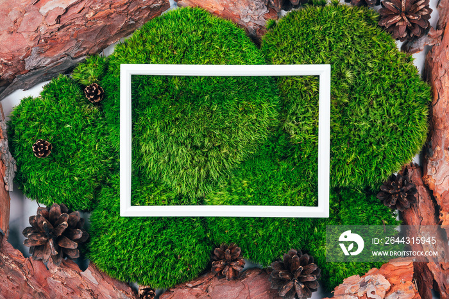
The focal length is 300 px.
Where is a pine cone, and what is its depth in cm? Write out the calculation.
Pixel: (55, 233)
Opposite edges: (24, 244), (83, 224)
Size in pixels = sqrt((83 - 24)^2 + (244 - 224)^2) = 62 px
True size: about 7.1 cm
Depth = focal length * true size / size in pixels = 300 * 7.1 / 62 = 34.4 cm
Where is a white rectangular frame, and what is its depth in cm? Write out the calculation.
Pixel: (224, 208)
Opposite edges: (120, 141), (330, 143)
Size in pixels = sqrt((330 - 120)^2 + (143 - 141)^2) = 210 px
True size: about 22.9 cm
Depth = focal length * true size / size in pixels = 300 * 22.9 / 210 = 32.7 cm
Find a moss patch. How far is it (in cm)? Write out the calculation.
Pixel: (192, 105)
Opposite edges: (177, 10), (206, 192)
Size in pixels = sqrt((206 - 177)^2 + (192 - 10)^2) = 184 px
True size: about 21.0 cm
Depth = focal length * true size / size in pixels = 300 * 21.0 / 184 = 34.2 cm
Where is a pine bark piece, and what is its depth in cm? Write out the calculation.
Pixel: (423, 42)
Opposite edges: (402, 50), (442, 33)
Size in pixels = sqrt((442 - 402)^2 + (50 - 33)^2) = 43 px
True size: about 5.0 cm
Depth = focal length * true size / size in pixels = 300 * 5.0 / 43 = 34.9 cm
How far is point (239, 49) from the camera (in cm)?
34.6
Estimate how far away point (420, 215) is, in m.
0.352
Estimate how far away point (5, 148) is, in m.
0.342
